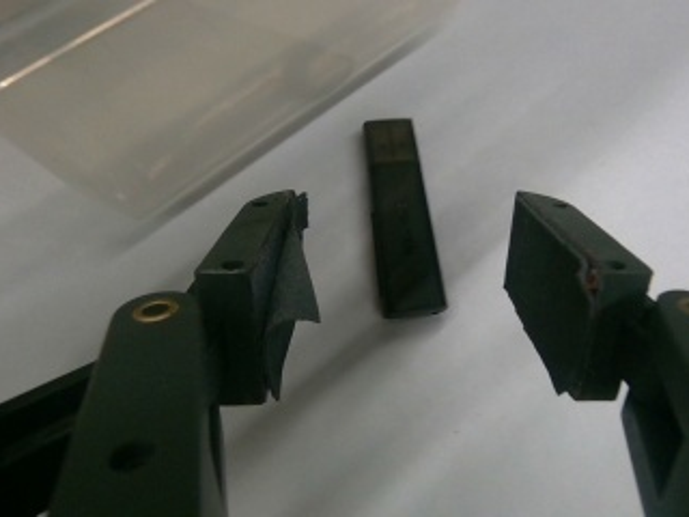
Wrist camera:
Estimate the distance between the camera and the small black bar at [405, 220].
A: 13.5 cm
B: 44.4 cm
C: 29.8 cm
D: 20.0 cm
A
Give me the range from the camera to point [560, 410].
A: 24.2 cm
B: 12.7 cm
B
Compute the depth of point [255, 356] in camera coordinates.
A: 5.2 cm
B: 8.1 cm
B
Which of these is closer to the viewer: point [29, 490] or point [392, 431]?
A: point [392, 431]
B: point [29, 490]
B
Estimate the distance between the camera and point [670, 184].
A: 5.0 cm
B: 14.7 cm
C: 8.5 cm
B
Has point [216, 212] got more than 6.6 cm of space between it and the camera?
A: No
B: Yes
B
